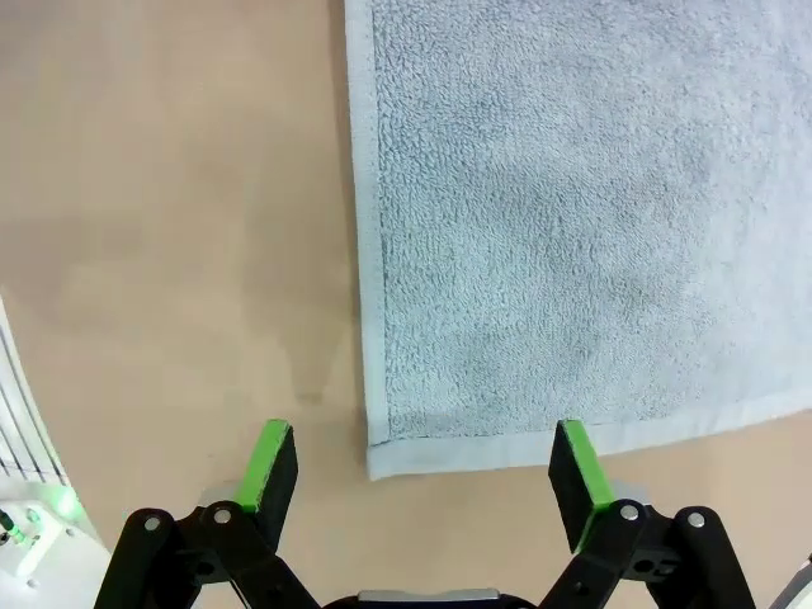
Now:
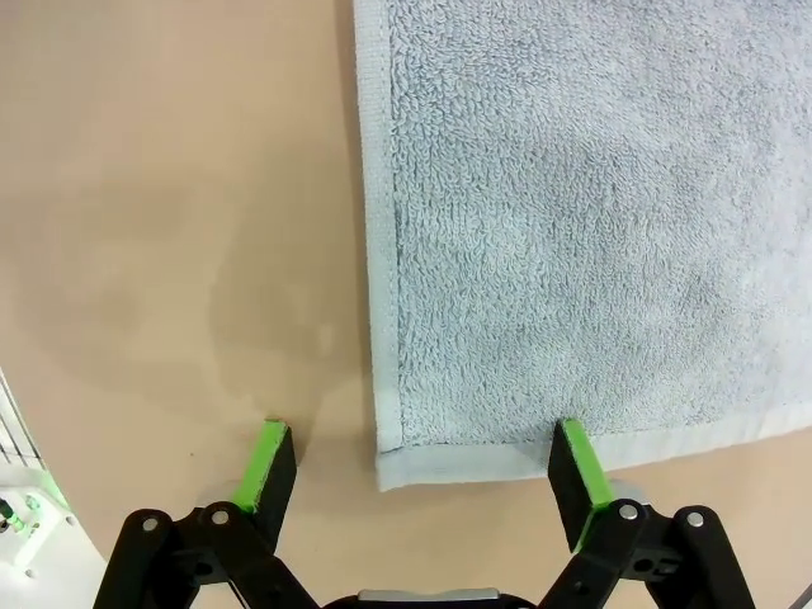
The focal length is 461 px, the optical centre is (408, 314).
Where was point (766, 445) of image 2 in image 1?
[722, 440]
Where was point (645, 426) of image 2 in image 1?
[601, 421]
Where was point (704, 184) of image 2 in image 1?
[643, 211]
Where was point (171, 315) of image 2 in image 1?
[194, 329]
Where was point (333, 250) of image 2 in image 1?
[331, 275]
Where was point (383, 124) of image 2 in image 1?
[372, 174]
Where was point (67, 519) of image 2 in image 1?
[68, 531]
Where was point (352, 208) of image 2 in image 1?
[346, 241]
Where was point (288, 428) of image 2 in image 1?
[290, 427]
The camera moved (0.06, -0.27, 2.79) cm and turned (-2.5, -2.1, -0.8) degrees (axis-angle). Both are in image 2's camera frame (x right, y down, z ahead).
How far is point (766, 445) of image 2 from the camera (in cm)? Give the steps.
Match in image 1: (722, 440)
Lens distortion: too large to triangulate
Estimated depth ≈ 16.4 cm
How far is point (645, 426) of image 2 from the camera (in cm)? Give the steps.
Match in image 1: (601, 421)
Lens distortion: too large to triangulate
Estimated depth ≈ 14.9 cm
